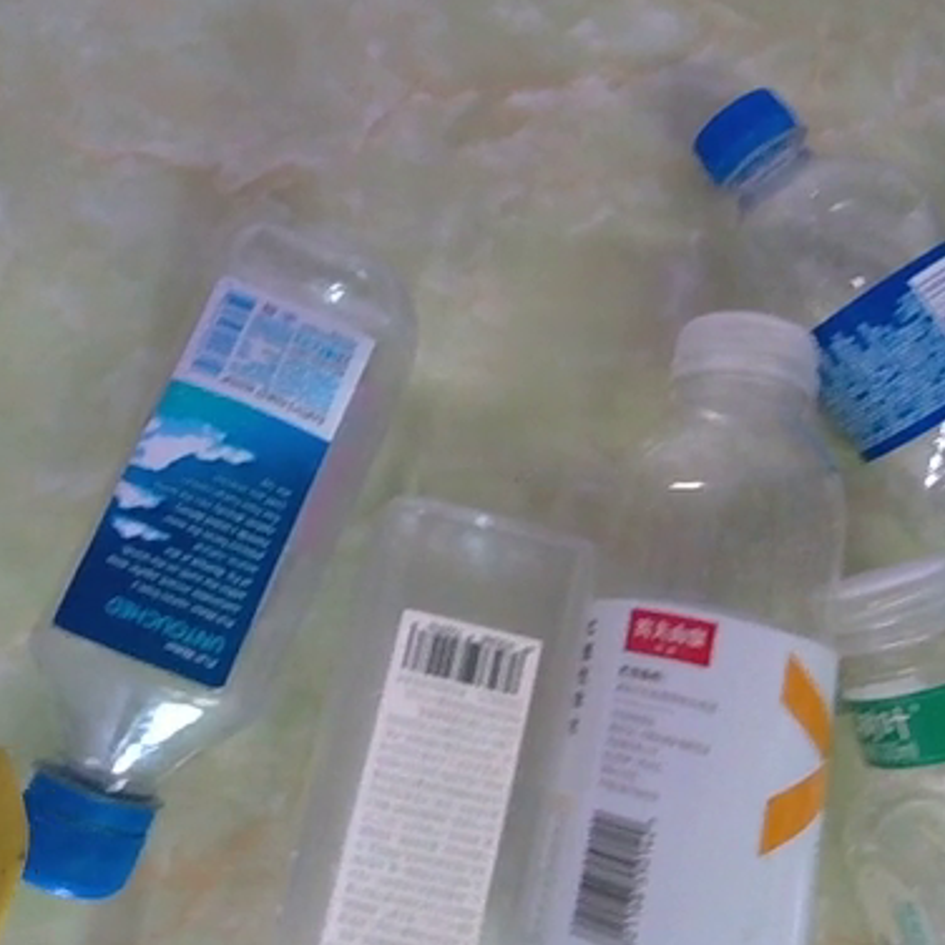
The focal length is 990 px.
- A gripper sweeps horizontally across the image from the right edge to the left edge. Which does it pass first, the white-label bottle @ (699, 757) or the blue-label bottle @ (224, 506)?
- the white-label bottle
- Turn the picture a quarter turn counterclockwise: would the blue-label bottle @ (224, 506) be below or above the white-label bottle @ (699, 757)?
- below
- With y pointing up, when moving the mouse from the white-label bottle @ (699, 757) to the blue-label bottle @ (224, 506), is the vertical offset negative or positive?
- positive
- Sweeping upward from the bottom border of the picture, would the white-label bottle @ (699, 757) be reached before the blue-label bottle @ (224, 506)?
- yes
